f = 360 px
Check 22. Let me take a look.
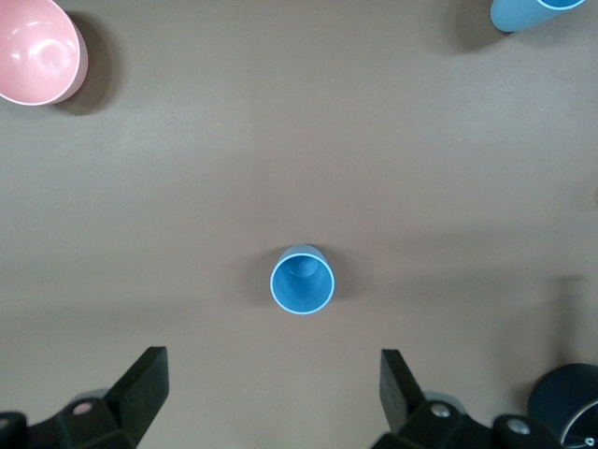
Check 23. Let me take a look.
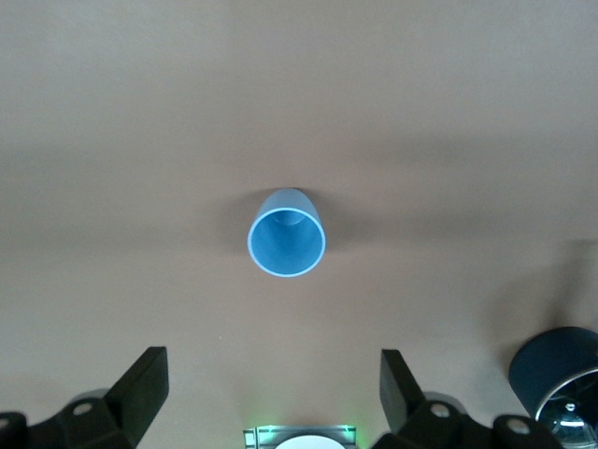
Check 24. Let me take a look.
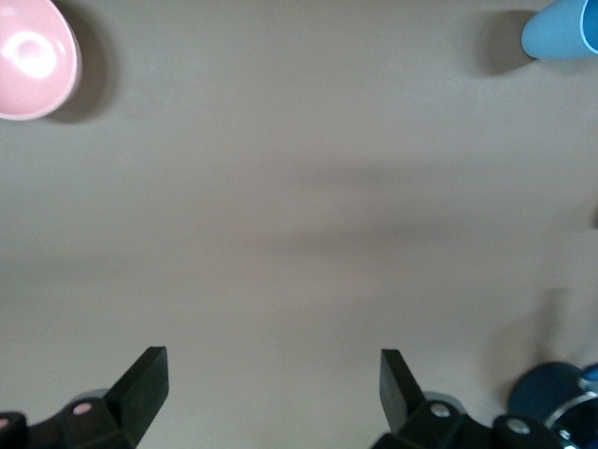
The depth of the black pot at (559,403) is 56 centimetres.
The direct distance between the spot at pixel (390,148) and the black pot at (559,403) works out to 48 centimetres.
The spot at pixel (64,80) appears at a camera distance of 40 centimetres.
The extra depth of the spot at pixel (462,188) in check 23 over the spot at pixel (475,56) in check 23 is 6 centimetres.
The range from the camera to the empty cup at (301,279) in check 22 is 54 centimetres.
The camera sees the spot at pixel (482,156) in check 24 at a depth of 51 centimetres.
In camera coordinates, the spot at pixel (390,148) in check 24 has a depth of 49 centimetres.
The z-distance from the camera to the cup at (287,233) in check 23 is 45 centimetres.
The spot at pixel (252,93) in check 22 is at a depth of 50 centimetres.
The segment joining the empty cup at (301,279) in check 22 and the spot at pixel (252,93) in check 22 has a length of 28 centimetres.
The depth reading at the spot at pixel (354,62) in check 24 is 45 centimetres.
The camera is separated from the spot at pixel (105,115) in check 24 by 44 centimetres.
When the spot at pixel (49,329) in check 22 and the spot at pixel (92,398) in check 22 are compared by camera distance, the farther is the spot at pixel (49,329) in check 22.
